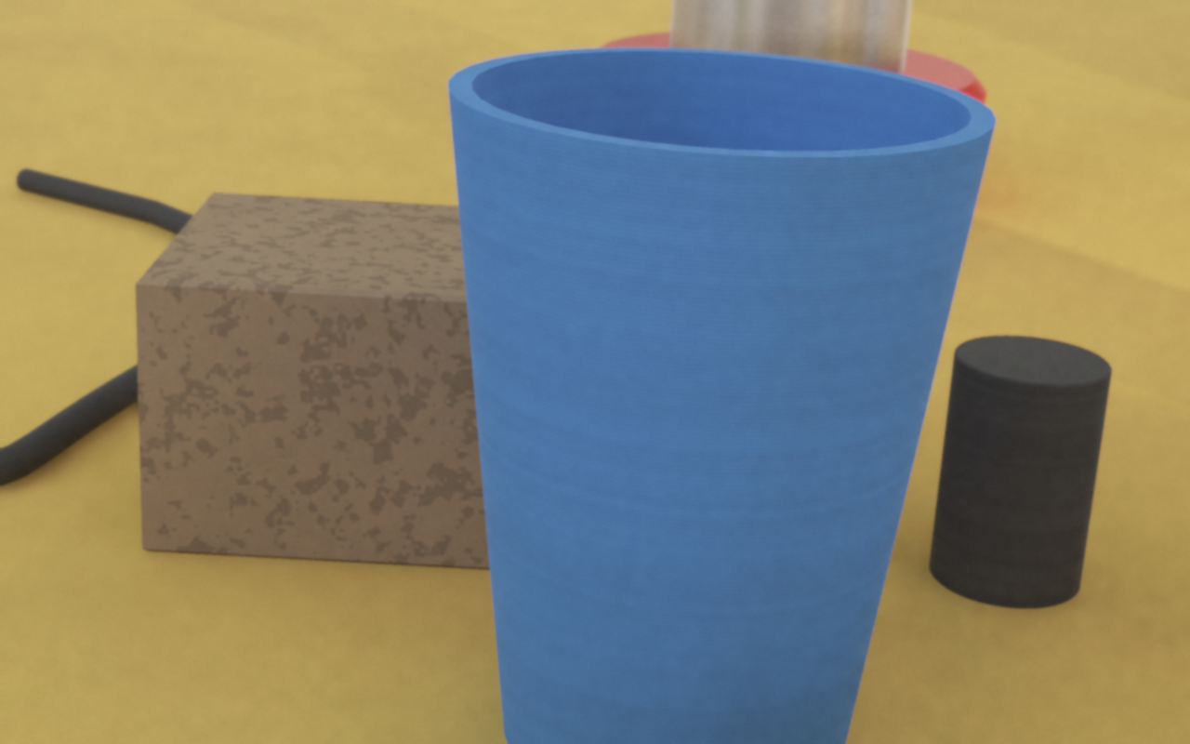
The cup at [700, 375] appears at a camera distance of 22 centimetres.
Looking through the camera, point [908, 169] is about 22 centimetres away.
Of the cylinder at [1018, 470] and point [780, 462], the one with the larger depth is the cylinder at [1018, 470].
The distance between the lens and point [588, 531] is 24 centimetres.
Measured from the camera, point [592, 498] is 23 centimetres away.
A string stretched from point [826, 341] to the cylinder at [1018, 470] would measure 10 centimetres.
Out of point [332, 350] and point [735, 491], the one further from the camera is point [332, 350].
